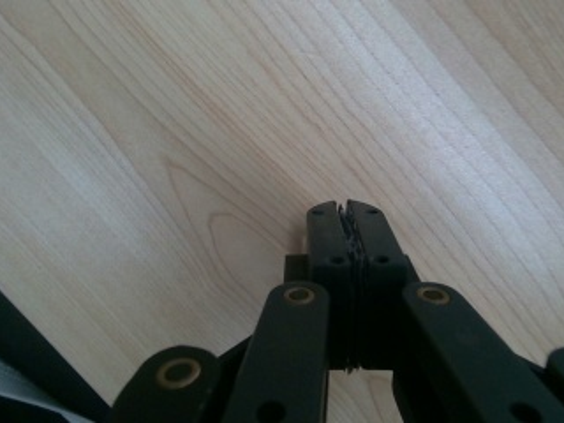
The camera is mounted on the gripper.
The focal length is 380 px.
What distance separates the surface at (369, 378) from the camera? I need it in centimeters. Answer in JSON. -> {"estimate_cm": 17}
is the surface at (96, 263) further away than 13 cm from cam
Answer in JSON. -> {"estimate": true}
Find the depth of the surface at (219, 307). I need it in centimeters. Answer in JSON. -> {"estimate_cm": 17}
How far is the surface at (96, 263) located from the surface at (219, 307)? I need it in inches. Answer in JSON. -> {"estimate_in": 2}
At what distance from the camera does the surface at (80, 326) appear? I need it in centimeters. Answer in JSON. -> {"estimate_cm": 18}
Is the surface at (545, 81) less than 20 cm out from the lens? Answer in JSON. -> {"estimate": true}
